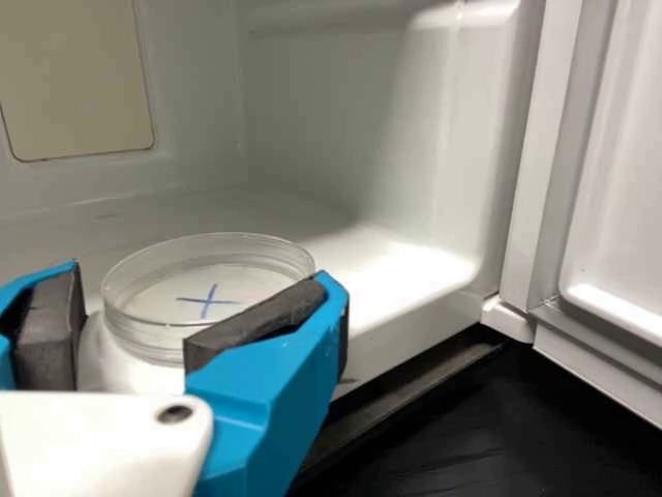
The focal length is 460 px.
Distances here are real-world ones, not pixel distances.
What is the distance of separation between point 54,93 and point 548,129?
333 mm

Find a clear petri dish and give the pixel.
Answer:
(208, 295)

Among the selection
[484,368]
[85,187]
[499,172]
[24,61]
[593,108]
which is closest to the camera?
[593,108]

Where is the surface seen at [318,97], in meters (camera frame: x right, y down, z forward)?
(-0.007, -0.104, 0.330)

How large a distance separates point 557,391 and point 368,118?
7.69 inches

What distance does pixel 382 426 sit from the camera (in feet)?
0.717

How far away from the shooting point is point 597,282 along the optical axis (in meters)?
0.206

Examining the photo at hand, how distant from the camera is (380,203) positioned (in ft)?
0.987

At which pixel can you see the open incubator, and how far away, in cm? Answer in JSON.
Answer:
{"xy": [393, 155], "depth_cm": 28.1}

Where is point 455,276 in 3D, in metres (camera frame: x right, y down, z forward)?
(0.069, 0.017, 0.251)

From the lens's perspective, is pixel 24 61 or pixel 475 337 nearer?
pixel 475 337

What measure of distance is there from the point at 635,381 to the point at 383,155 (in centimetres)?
17.4

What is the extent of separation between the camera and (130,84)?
0.368m

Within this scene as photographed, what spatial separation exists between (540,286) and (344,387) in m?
0.109

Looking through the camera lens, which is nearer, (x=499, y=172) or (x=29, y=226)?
(x=499, y=172)

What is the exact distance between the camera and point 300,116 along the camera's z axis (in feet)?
1.152

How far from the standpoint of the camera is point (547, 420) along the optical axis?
0.813 feet

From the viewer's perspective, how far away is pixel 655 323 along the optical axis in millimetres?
183

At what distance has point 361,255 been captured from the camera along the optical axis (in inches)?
11.01
